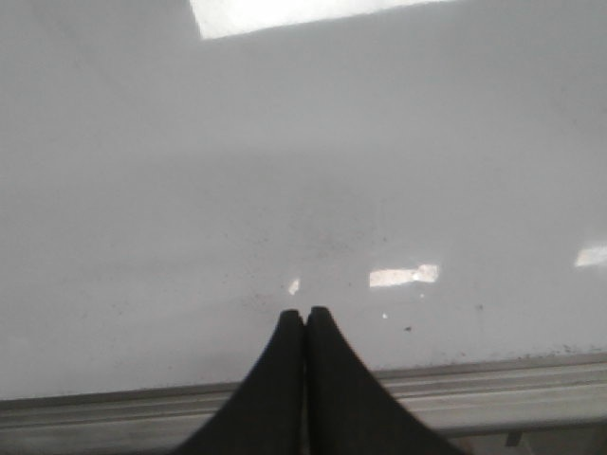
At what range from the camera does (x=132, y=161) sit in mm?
158

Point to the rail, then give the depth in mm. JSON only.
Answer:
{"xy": [455, 387], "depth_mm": 144}

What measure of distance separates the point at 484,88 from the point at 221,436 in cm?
13.2

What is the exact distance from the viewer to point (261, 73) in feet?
0.511

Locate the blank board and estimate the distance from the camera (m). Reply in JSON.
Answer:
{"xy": [285, 171], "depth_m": 0.155}

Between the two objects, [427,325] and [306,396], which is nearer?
[306,396]

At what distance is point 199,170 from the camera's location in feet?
0.515

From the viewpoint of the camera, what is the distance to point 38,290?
16.0 cm

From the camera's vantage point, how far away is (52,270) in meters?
0.159

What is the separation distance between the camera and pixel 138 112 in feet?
0.518

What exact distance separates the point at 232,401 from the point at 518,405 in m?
0.103

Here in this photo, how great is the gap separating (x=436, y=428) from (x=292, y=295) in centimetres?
6.0

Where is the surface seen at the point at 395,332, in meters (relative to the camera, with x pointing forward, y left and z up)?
(0.152, -0.029, -0.038)

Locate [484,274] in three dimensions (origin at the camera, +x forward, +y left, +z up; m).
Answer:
(0.151, -0.057, -0.018)

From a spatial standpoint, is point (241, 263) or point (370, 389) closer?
point (370, 389)

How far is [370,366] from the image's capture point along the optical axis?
15.2cm

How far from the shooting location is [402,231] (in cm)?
15.3

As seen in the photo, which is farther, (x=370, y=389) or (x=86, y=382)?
(x=86, y=382)
